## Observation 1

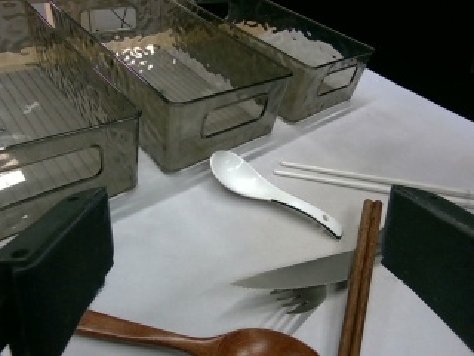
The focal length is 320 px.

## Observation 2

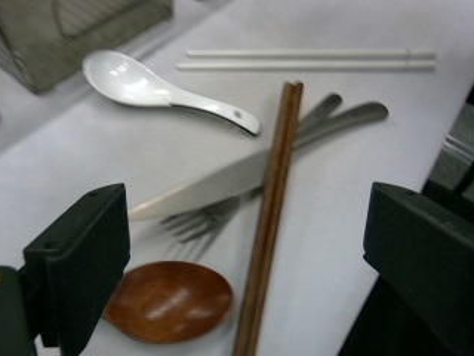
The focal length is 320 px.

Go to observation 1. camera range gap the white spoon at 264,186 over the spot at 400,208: 212 mm.
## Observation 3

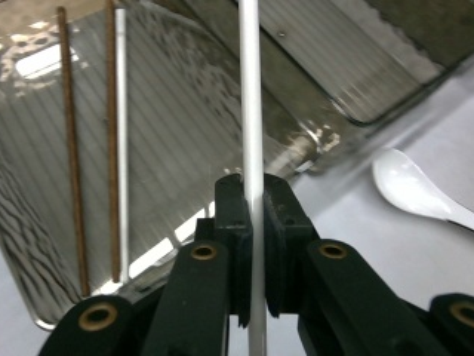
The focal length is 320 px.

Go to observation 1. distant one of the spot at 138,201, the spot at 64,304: The spot at 138,201.
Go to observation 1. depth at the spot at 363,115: 469 mm.
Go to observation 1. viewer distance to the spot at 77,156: 288 mm.
